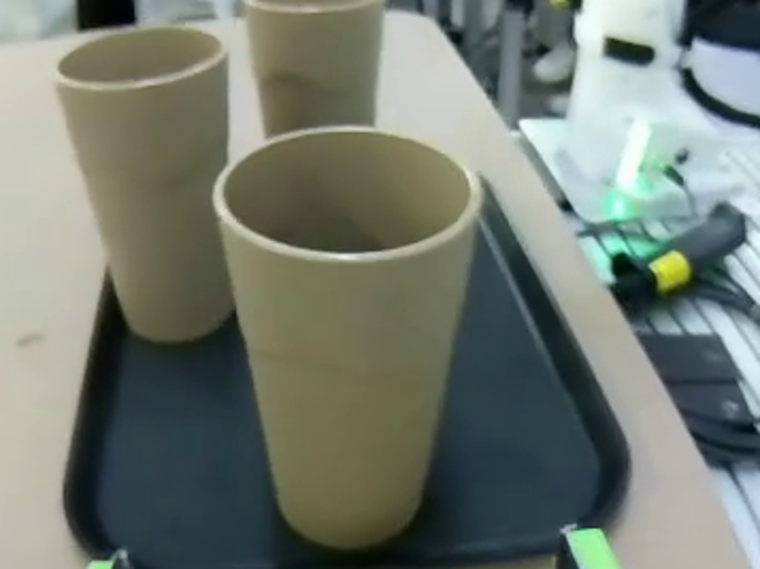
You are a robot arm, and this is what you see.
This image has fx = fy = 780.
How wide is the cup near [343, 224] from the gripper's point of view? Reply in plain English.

The cup near [343, 224] is roughly 2.9 in across.

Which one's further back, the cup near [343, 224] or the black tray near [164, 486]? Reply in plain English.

From the camera's viewpoint, the farther of the cup near [343, 224] and the black tray near [164, 486] is the black tray.

